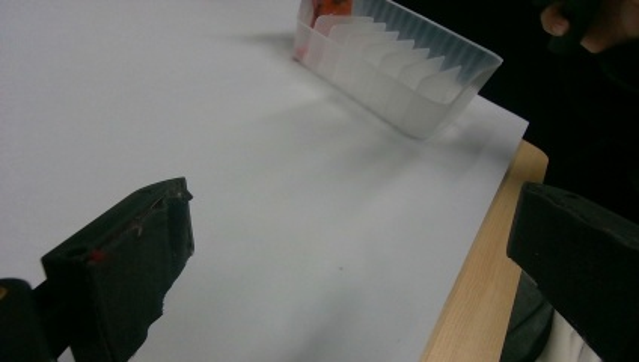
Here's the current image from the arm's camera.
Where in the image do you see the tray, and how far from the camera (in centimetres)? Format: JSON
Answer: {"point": [407, 77], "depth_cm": 33.7}
